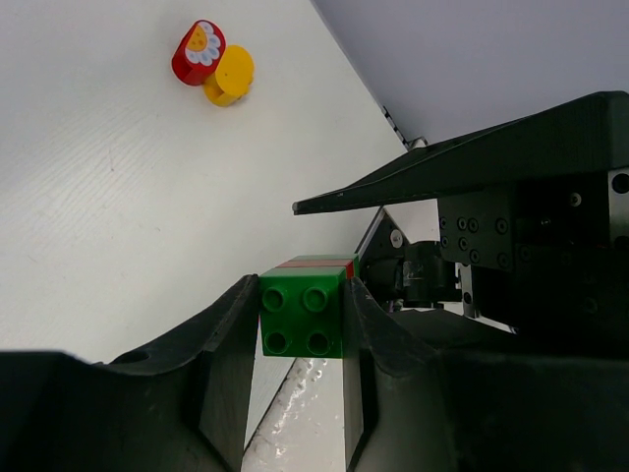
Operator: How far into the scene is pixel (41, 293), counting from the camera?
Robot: I'd estimate 30.8 centimetres.
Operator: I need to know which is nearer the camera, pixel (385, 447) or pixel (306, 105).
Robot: Pretty sure it's pixel (385, 447).
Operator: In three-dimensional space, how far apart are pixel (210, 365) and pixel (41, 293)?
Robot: Close to 30.2 centimetres.
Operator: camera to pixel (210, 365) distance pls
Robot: It's roughly 7.9 centimetres from the lens.
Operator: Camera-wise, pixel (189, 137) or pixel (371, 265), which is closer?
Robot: That would be pixel (189, 137).
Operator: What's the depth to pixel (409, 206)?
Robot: 64.5 centimetres.
